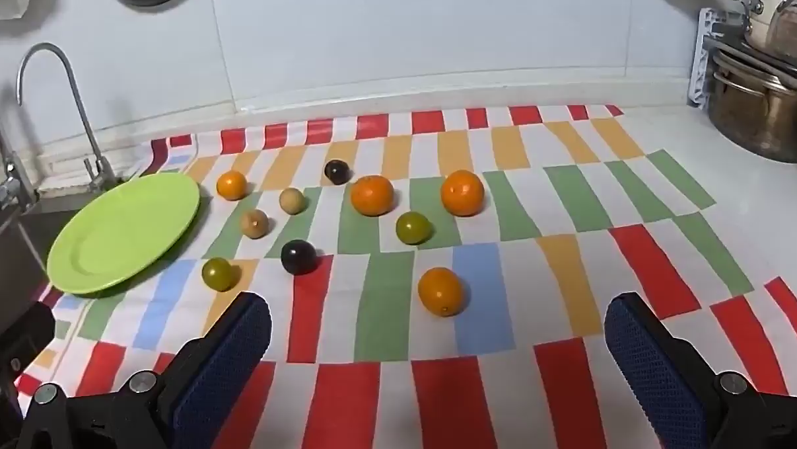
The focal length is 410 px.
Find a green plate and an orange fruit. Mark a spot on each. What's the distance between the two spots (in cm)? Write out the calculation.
Green plate: at (129, 227), depth ≈ 37.3 cm
Orange fruit: at (463, 188), depth ≈ 36.1 cm
Gap across the image ≈ 38.7 cm
Depth gap = 37.3 - 36.1 = 1.2 cm
Distance = √(gap across the image² + depth gap²) = √(38.7² + 1.2²) = 38.7 cm
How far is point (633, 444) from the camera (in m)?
0.175
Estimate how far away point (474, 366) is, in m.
0.238
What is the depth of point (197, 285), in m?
0.304
